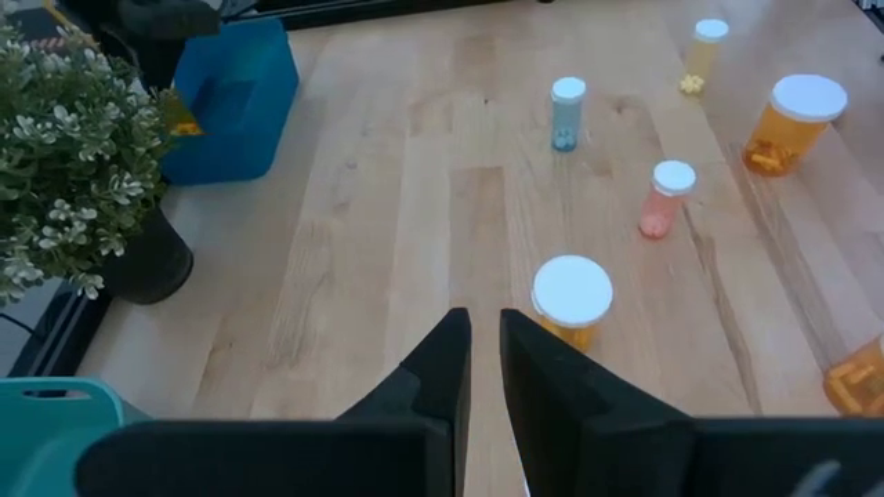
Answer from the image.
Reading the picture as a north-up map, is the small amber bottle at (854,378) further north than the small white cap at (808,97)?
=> No.
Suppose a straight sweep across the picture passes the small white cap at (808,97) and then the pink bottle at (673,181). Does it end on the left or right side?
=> Left.
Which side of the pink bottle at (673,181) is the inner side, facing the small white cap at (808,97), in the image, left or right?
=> Right.
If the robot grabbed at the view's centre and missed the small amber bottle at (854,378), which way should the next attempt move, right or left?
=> Right.
